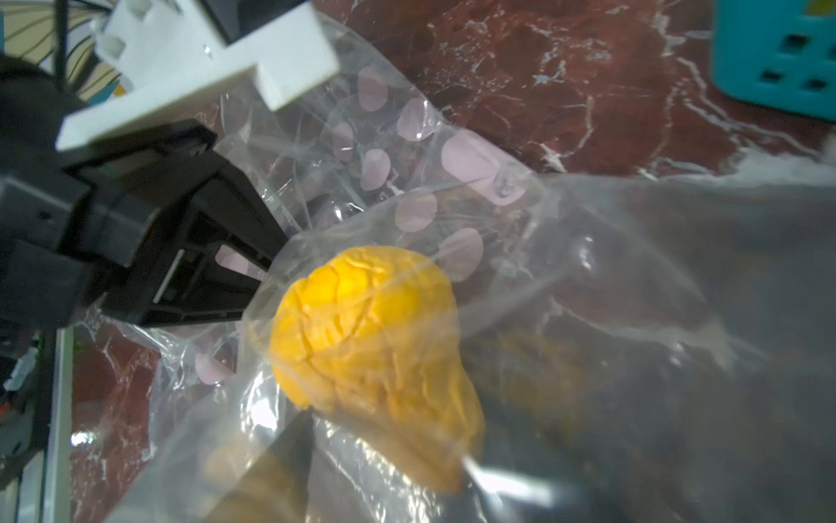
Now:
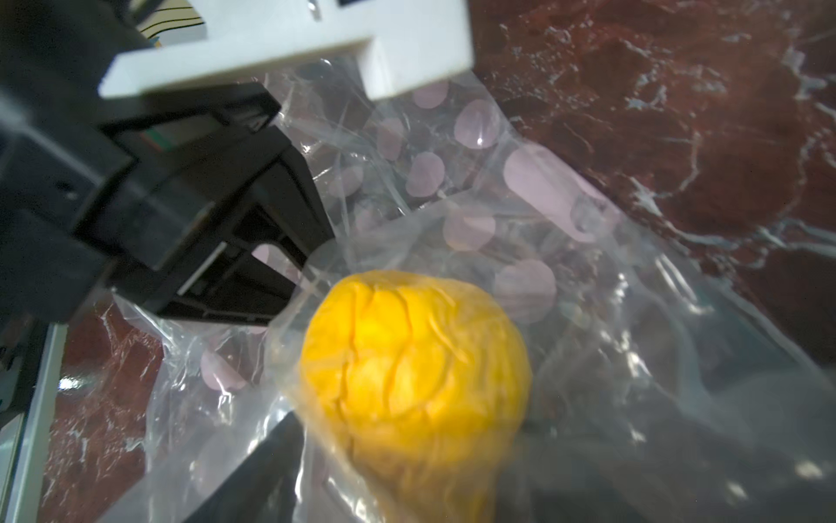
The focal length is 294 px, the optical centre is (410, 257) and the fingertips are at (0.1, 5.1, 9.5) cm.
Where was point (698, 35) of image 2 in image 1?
[587, 12]
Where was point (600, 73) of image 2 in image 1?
[512, 56]
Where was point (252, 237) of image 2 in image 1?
[205, 241]
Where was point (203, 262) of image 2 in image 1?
[169, 269]
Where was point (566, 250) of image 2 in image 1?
[493, 215]
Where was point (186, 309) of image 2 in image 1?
[165, 315]
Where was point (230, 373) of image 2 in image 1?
[224, 371]
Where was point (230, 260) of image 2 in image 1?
[192, 266]
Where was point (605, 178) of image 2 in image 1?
[521, 147]
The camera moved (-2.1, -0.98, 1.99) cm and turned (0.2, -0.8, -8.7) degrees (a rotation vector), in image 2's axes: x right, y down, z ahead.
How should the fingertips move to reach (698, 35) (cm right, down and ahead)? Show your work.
Match in image 1: (587, 12)
Lens distortion: small
Without the rotation = (587, 12) rotated by (-0.2, 0.8, 8.7) degrees = (627, 41)
Parallax in x = 627 - 698 = -71 px
Pixels from centre = 627 - 410 = 217 px
Depth = (focal length * move right - pixels from centre * move ahead) / parallax = (294 * (-2.1) - 217 * 1.99) / (-71) = (-617.4 - 431.83) / (-71) = -1049.23 / (-71) = 14.8 cm
Right of the camera: about 14.6 cm
Down from the camera: about -10.4 cm
Offset = (right, down, depth) - fingertips = (14.6, -10.4, 14.8) - (0.1, 5.1, 9.5) = (14.5, -15.5, 5.3) cm
Between the fingers? no
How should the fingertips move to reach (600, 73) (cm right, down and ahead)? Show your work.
Match in image 1: (512, 56)
Lens distortion: small
Without the rotation = (512, 56) rotated by (-0.2, 0.8, 8.7) degrees = (546, 74)
Parallax in x = 546 - 600 = -54 px
Pixels from centre = 546 - 410 = 136 px
Depth = (focal length * move right - pixels from centre * move ahead) / parallax = (294 * (-2.1) - 136 * 1.99) / (-54) = (-617.4 - 270.64) / (-54) = -888.04 / (-54) = 16.4 cm
Right of the camera: about 10.6 cm
Down from the camera: about -9.6 cm
Offset = (right, down, depth) - fingertips = (10.6, -9.6, 16.4) - (0.1, 5.1, 9.5) = (10.5, -14.7, 6.9) cm
Between the fingers? no
